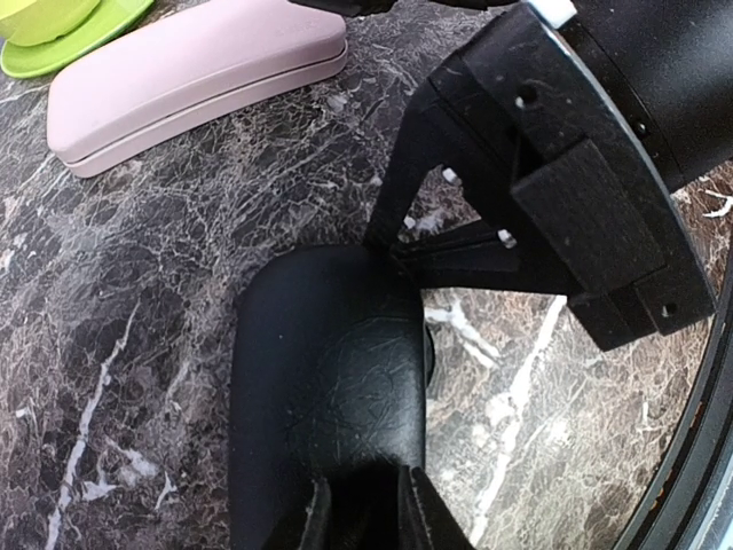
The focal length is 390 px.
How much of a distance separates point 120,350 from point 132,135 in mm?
101

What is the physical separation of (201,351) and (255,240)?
5.2 cm

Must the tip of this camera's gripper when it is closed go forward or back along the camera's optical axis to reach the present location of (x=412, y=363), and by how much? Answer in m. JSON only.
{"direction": "forward", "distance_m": 0.022}

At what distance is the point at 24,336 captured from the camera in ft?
0.473

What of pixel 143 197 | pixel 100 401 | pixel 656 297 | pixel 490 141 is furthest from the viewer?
pixel 143 197

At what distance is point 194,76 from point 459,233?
0.453ft

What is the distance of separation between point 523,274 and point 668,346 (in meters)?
0.137

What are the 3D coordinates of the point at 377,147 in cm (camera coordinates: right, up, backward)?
(1.0, 6.2, -18.1)

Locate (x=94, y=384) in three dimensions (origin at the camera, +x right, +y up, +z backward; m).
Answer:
(-0.115, -0.047, -0.141)

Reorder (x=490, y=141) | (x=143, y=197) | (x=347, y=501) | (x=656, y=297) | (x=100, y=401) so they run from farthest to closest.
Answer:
(x=143, y=197)
(x=100, y=401)
(x=347, y=501)
(x=490, y=141)
(x=656, y=297)

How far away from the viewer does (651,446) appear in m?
0.142

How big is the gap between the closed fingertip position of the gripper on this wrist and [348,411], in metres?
0.022

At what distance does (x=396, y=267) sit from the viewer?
13.1cm

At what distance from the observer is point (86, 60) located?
0.524ft

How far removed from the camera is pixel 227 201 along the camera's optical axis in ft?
0.556

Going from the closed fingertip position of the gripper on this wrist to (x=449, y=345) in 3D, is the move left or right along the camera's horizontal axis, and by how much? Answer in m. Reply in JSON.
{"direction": "right", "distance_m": 0.035}

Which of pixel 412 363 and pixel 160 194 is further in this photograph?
pixel 160 194

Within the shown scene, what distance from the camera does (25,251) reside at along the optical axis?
15.7cm

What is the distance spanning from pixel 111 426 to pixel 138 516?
0.132 ft

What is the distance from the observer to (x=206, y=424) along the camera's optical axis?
14.1 centimetres

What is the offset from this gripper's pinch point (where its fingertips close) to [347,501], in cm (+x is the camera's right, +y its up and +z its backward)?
(-0.5, -0.9, -0.6)

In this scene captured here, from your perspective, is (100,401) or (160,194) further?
(160,194)

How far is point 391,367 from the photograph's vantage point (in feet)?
0.370

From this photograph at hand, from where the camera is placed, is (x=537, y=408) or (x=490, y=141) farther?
(x=537, y=408)

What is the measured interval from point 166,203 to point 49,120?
8.5 cm

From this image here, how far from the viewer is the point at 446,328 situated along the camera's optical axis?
157 mm

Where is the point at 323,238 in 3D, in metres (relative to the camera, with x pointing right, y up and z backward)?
(-0.014, 0.016, -0.166)
